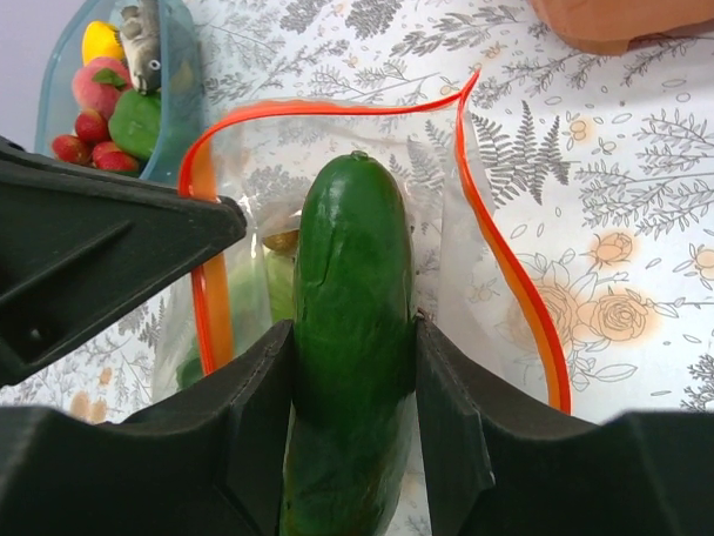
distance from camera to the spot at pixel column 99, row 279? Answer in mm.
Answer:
About 148 millimeters from the camera.
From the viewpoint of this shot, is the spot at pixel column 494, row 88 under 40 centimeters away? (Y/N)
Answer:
Y
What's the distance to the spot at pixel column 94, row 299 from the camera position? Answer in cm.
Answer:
I'd estimate 14.9 centimeters.
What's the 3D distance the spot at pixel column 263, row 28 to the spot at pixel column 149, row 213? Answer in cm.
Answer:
Roughly 43.5 centimeters.
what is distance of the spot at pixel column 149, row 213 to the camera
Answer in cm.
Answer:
14.7 centimeters or so.
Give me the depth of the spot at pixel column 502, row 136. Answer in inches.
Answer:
About 12.5 inches.
